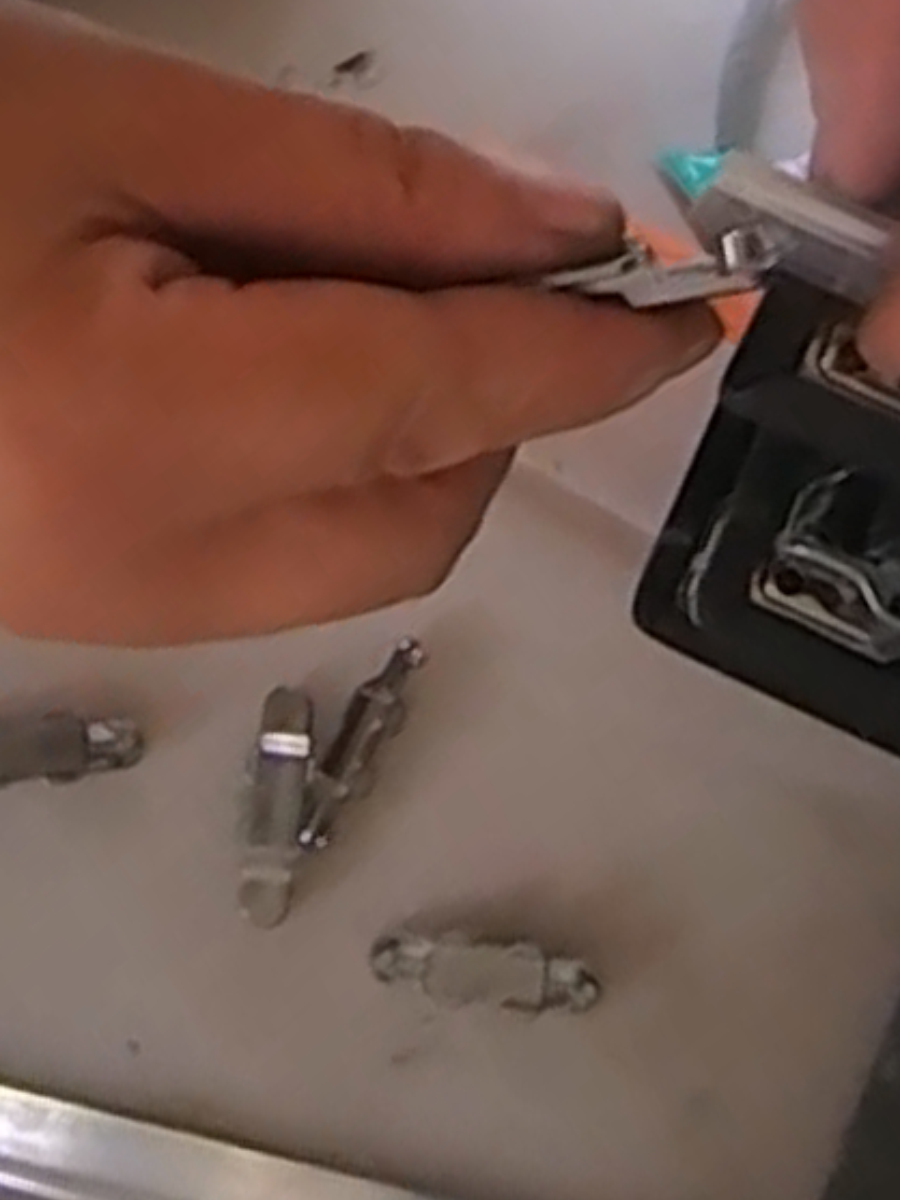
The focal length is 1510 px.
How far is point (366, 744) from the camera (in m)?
0.402
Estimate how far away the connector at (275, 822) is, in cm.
40.5
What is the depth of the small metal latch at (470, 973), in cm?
40.0
